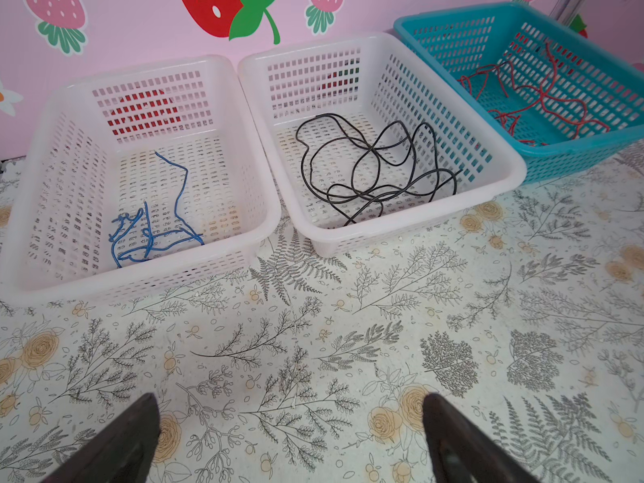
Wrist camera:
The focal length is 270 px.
### Please estimate how far the worktop at <335, 334> lies from pixel <188, 160>.
Approximately 14.0 inches.

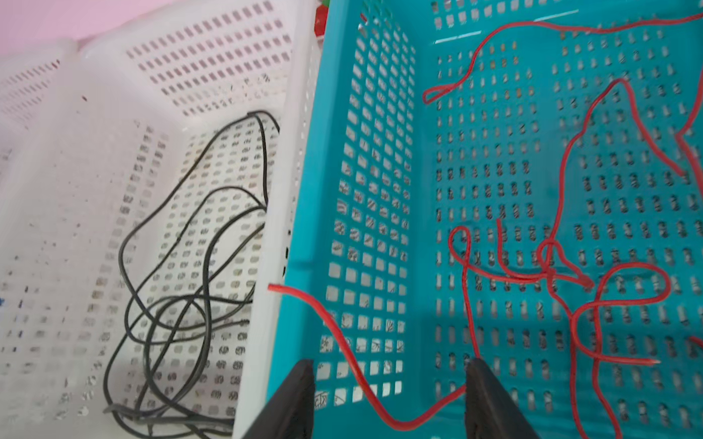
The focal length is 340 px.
### Please estimate how far the teal basket at <383, 128> lies from pixel <675, 270>.
Approximately 7.5 inches.

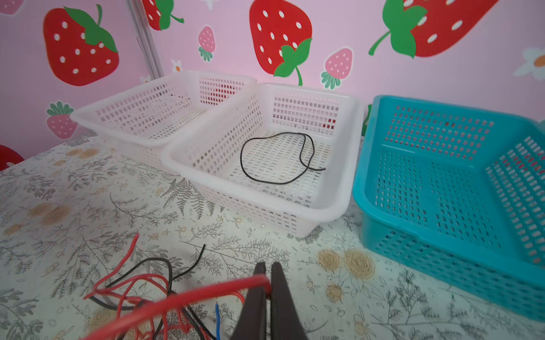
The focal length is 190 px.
### Please estimate how far pixel <256, 243> lies from pixel <336, 112>.
Approximately 13.2 inches.

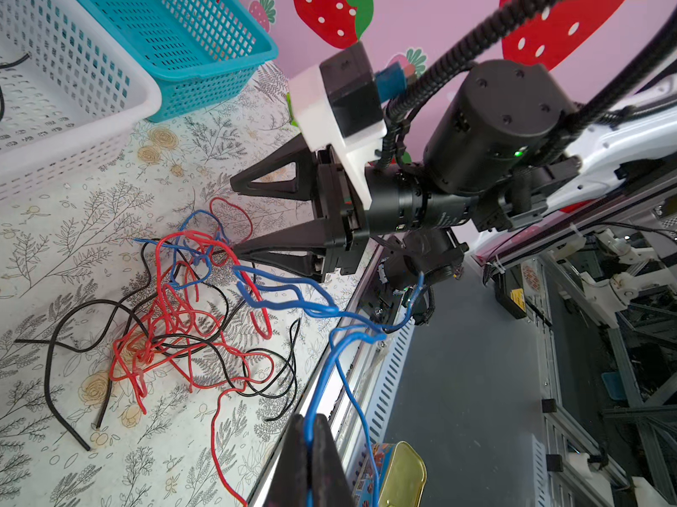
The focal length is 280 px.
### Please estimate how far pixel <341, 482> lies from pixel <359, 342>.
Approximately 15.1 inches.

